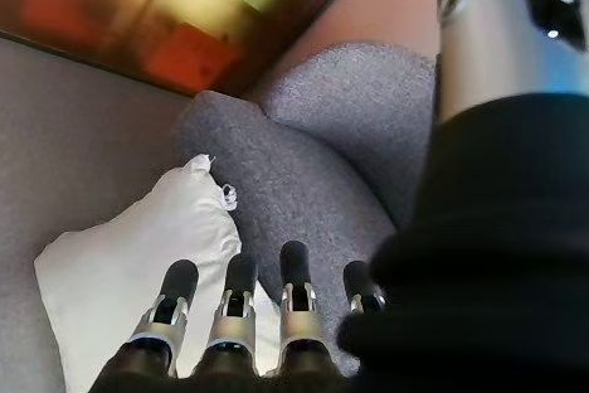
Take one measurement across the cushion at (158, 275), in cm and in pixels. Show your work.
True span ≈ 35.0 cm
Edge pixels: (47, 311), (239, 250)
Apparent span = √((239 − 47)² + (311 − 250)²) = 201 px
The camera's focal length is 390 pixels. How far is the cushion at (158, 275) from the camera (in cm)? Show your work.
Distance = focal length × true span ÷ apparent span = 390 × 35.0 ÷ 201 = 67.9 cm
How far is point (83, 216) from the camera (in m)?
0.914
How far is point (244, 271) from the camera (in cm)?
14.9
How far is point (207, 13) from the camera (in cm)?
136.6
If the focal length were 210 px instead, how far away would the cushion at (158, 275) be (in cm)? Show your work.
Distance = focal length × true span ÷ apparent span = 210 × 35.0 ÷ 201 = 36.6 cm
